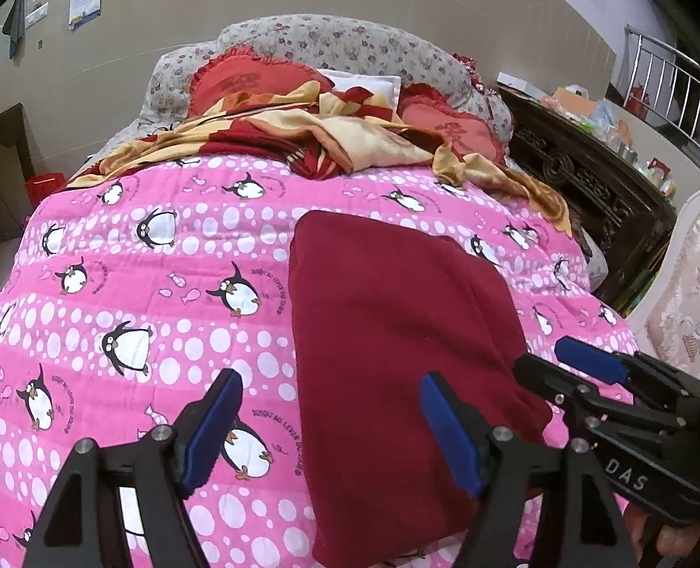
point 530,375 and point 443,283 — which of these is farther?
point 443,283

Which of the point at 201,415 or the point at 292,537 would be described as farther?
the point at 292,537

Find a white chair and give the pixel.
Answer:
(685, 276)

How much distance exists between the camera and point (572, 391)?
102 mm

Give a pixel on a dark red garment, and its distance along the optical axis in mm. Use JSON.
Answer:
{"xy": [390, 352], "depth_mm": 178}

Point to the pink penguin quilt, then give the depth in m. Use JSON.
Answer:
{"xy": [151, 267], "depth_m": 0.249}

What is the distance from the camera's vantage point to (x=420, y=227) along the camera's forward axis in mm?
315

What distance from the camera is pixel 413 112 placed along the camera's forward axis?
0.800 metres

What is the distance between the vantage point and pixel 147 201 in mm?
272

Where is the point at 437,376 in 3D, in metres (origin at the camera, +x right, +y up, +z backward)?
(0.034, -0.035, -0.105)

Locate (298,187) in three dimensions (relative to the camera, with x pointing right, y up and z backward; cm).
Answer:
(-5.9, 11.3, -32.7)

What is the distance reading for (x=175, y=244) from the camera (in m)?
0.267

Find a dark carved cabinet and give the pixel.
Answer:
[595,185]

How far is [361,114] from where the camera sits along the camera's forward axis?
1.679 ft

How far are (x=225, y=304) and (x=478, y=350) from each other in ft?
0.710

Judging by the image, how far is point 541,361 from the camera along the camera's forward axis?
128mm

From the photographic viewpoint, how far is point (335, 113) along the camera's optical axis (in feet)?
1.565

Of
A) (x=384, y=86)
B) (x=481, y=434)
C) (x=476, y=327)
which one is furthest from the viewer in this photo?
(x=384, y=86)

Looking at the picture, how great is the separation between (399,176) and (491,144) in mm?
668

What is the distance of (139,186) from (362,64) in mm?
792

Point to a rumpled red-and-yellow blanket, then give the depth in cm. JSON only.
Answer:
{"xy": [322, 132], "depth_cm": 35.0}

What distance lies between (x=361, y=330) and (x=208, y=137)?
342 mm
